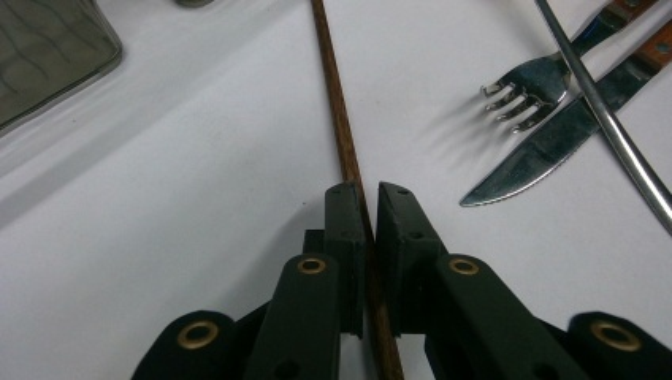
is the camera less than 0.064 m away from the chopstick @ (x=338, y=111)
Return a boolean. false
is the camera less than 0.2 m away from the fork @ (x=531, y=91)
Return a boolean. true
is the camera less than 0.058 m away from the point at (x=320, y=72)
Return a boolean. false
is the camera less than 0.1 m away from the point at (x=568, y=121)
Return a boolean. false
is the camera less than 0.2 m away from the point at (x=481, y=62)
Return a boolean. true
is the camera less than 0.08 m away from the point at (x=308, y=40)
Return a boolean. false
